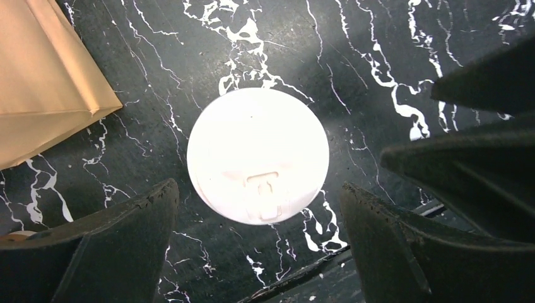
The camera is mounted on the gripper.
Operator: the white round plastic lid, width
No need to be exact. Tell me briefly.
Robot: Roughly 87 millimetres.
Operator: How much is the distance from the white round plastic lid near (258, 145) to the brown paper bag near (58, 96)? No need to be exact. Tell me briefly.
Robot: It comes to 122 millimetres.
